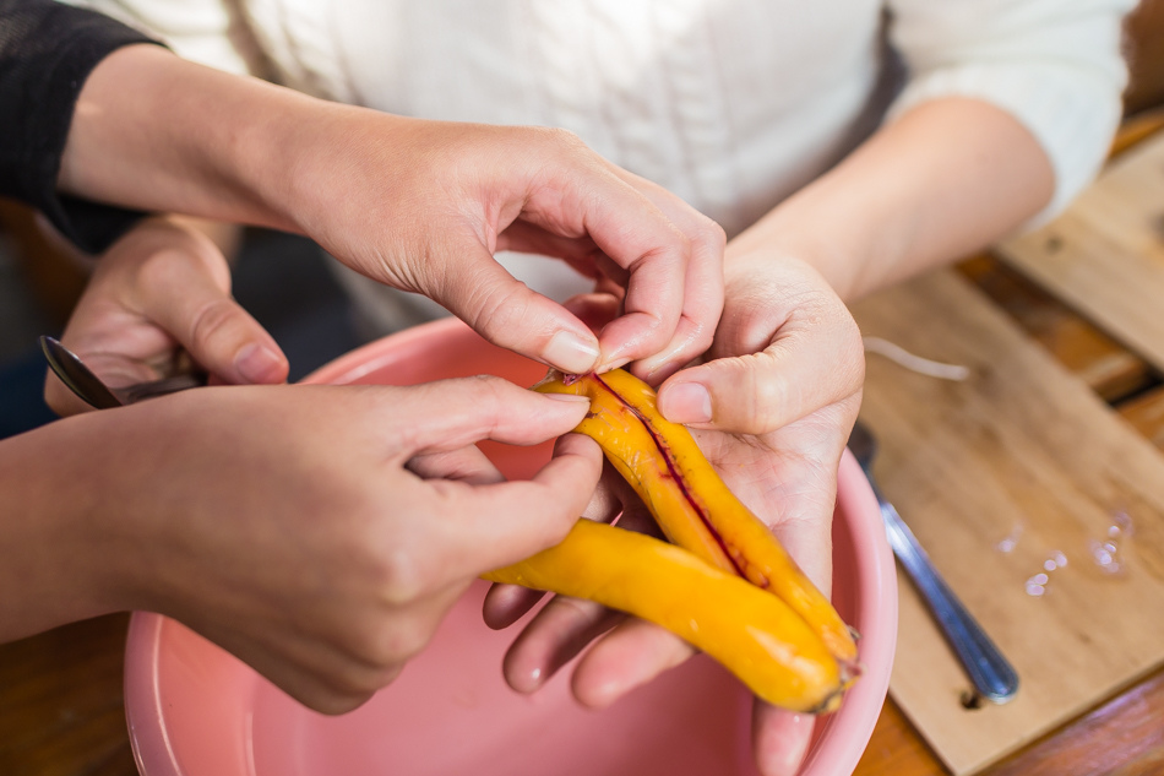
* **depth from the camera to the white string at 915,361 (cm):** 46
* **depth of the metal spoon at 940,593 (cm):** 37
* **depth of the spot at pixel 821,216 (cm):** 43
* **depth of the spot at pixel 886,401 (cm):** 45
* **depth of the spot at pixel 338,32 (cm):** 45
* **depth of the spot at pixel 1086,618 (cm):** 37
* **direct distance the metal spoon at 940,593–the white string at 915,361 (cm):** 14
